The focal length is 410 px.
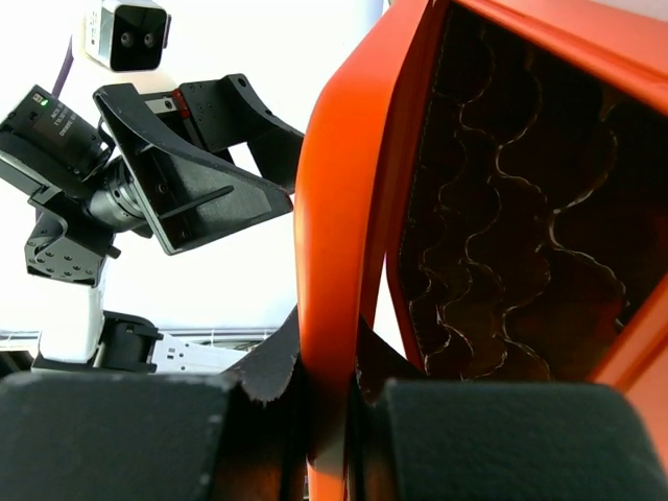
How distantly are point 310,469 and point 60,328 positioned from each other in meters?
0.458

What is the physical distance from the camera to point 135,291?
821mm

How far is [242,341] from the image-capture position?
3.088 ft

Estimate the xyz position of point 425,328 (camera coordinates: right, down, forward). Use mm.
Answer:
(55, 48, 250)

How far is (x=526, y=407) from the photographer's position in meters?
0.032

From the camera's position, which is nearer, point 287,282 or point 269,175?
point 269,175

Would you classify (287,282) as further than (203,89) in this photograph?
Yes

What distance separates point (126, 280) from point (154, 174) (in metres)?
0.654

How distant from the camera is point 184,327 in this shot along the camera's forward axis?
2.963 feet

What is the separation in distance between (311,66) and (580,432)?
69.4 centimetres

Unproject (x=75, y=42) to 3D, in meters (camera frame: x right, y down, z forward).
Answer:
(-0.163, -0.131, 0.254)

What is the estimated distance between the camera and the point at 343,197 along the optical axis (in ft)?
0.243

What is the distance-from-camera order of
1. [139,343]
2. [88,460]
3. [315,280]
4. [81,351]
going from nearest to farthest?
[88,460] → [315,280] → [81,351] → [139,343]

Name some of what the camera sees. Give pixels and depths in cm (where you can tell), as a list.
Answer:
- orange lid (332, 262): 7.7 cm
- brown moulded liner (522, 209)

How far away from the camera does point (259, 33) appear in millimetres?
615

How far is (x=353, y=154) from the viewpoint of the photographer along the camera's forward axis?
2.91 inches

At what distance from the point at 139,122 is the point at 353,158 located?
0.192 metres

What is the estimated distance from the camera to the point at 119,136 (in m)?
0.225
